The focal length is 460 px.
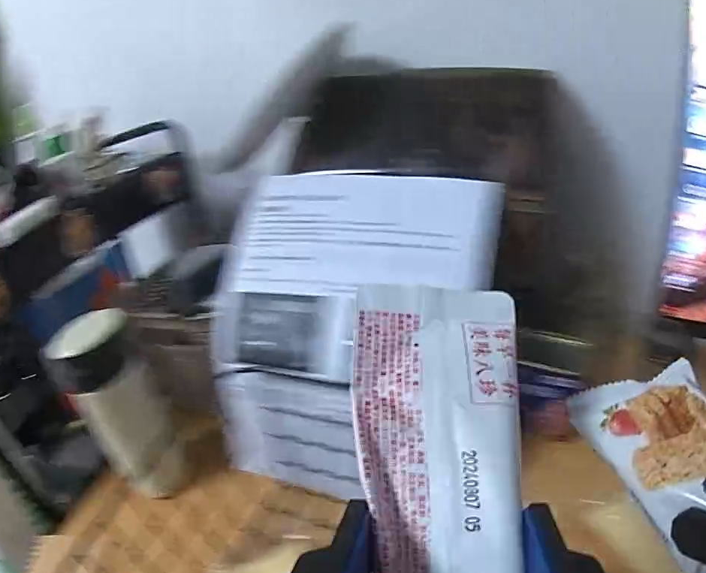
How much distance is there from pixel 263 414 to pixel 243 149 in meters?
0.251

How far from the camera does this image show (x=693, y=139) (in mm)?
281

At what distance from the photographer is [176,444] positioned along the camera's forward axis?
0.409 m

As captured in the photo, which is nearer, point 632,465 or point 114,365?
point 632,465

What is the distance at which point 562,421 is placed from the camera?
372 mm

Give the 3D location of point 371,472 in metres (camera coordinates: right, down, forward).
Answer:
(0.004, 0.052, 0.123)

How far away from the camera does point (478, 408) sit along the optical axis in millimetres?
125

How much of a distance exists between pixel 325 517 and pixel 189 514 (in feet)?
0.449

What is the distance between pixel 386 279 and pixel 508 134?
0.182m

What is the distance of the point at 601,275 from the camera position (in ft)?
1.565

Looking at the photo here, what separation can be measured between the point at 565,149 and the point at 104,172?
1.913 feet

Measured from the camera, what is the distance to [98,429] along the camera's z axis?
35.6 cm

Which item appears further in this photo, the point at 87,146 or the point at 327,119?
the point at 87,146

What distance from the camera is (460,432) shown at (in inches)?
4.80

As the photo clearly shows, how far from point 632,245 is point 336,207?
35.2 centimetres

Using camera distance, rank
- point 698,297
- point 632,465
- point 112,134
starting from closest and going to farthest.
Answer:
point 632,465 < point 698,297 < point 112,134

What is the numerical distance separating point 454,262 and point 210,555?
31.9 cm

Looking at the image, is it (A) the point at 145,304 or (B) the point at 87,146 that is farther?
(B) the point at 87,146

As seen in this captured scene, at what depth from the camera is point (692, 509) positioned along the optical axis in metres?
0.117

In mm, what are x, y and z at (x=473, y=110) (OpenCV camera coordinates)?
(106, -173, 412)

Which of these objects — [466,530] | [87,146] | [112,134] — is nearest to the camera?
[466,530]

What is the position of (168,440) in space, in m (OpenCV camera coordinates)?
(-0.181, 0.135, 0.399)

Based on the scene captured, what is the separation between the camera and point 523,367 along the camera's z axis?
1.210 feet
